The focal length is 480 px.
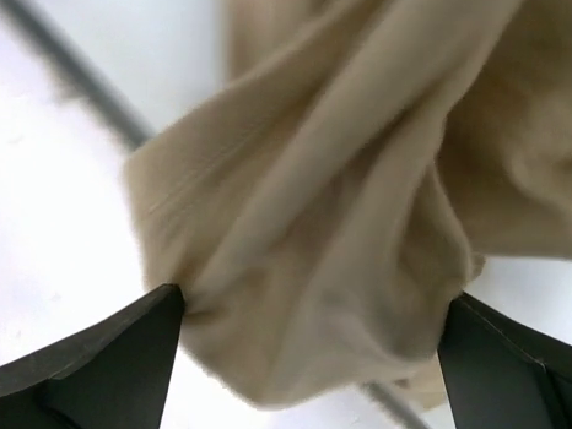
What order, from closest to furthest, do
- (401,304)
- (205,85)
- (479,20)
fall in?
(479,20) < (401,304) < (205,85)

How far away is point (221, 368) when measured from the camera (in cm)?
15.5

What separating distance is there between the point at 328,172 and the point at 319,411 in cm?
18.0

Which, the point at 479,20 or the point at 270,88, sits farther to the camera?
the point at 270,88

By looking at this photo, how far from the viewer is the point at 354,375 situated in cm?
14.6

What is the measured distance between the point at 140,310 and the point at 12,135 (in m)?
0.199

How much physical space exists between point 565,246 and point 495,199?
0.025 meters

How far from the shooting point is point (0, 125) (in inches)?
10.68

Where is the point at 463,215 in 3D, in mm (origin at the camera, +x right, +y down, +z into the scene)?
(50, 0, 134)

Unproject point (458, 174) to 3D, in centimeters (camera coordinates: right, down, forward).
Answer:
(4.8, -1.1, 13.3)

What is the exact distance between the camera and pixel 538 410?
0.078 m

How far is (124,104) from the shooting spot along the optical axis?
0.225 m

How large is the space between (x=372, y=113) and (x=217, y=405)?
0.245 m

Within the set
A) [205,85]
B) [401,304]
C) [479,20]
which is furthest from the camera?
[205,85]

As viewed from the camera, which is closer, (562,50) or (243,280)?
(562,50)

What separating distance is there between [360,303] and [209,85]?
116mm

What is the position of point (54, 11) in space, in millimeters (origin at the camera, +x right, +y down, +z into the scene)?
(-102, -90, 220)

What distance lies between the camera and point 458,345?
0.395ft

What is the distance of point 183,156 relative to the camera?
137 mm

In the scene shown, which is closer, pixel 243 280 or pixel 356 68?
pixel 356 68

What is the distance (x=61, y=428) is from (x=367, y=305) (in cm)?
7.5

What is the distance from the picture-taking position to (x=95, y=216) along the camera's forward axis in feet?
0.883

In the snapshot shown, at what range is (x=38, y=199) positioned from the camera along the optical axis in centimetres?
28.7
